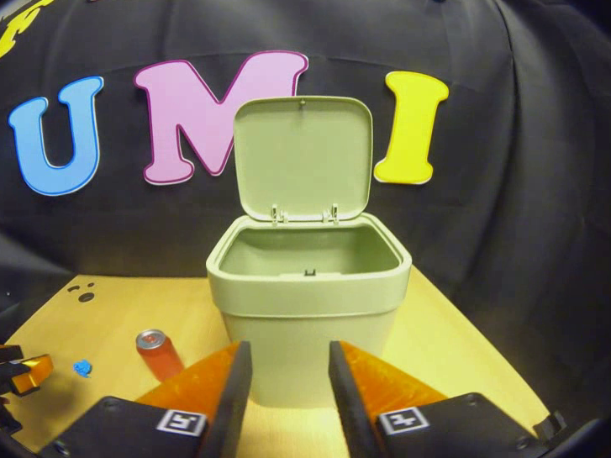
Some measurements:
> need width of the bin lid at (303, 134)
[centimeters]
roughly 19.4 cm
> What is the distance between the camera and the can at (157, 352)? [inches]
roughly 13.3 in
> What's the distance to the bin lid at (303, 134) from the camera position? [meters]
roughly 0.347 m
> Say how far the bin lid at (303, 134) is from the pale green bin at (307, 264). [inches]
roughly 9.1 in
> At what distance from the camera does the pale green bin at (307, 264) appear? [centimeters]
roughly 43.9 cm
